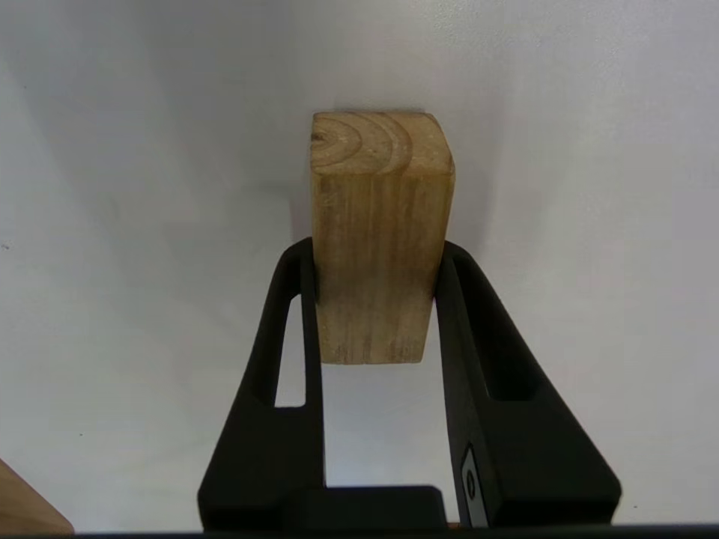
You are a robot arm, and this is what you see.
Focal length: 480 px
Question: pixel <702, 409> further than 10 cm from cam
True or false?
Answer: true

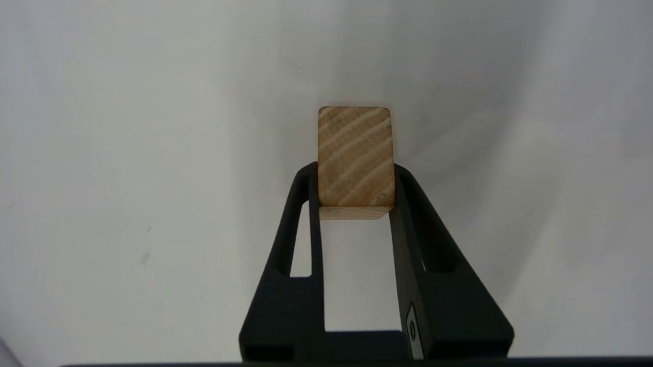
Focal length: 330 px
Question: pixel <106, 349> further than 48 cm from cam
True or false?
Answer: false

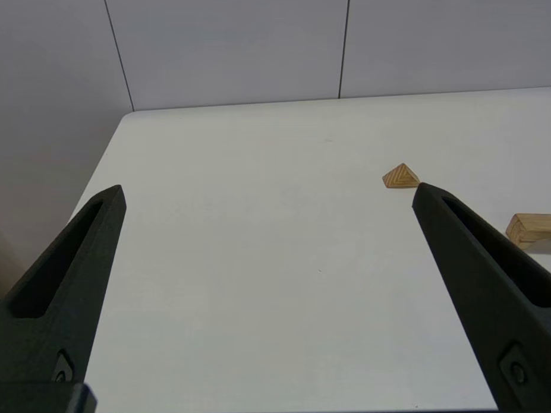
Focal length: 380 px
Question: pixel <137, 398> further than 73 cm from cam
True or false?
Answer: false

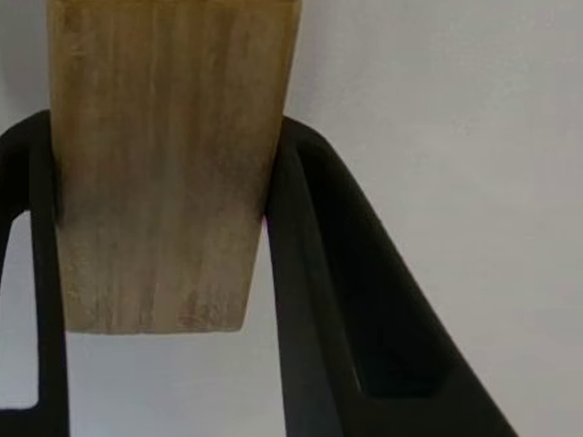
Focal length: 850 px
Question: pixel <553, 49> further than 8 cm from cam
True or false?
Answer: true

